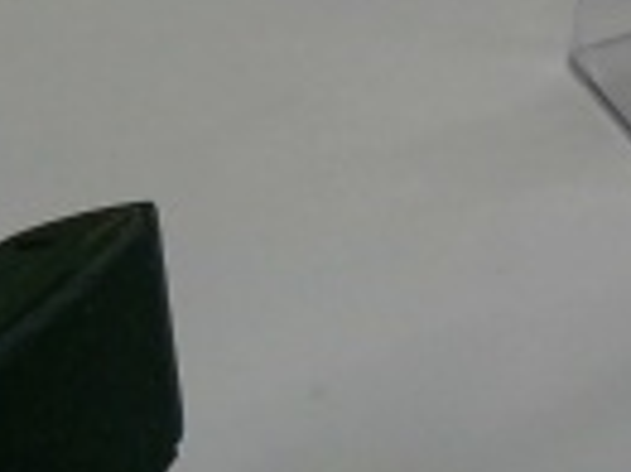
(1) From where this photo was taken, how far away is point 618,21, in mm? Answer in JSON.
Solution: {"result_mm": 237}
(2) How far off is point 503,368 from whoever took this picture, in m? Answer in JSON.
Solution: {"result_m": 0.207}
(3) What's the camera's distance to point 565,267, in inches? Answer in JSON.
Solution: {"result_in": 8.8}
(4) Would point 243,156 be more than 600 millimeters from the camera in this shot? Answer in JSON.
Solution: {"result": false}
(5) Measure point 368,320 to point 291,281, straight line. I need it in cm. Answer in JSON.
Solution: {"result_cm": 1.9}
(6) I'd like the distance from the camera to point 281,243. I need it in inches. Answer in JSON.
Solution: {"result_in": 9.1}
